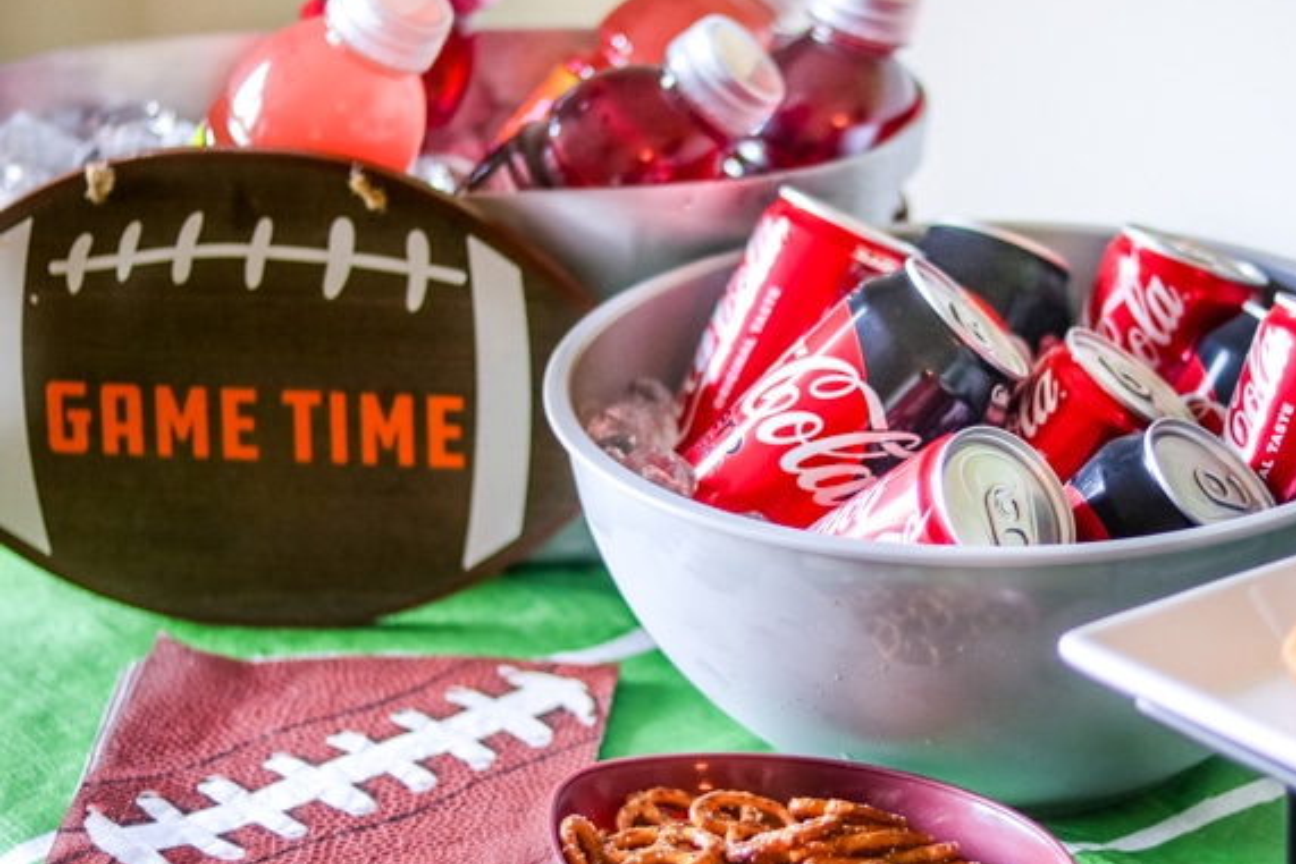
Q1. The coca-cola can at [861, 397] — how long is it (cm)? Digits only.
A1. 11

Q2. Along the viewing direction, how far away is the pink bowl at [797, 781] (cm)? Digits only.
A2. 93

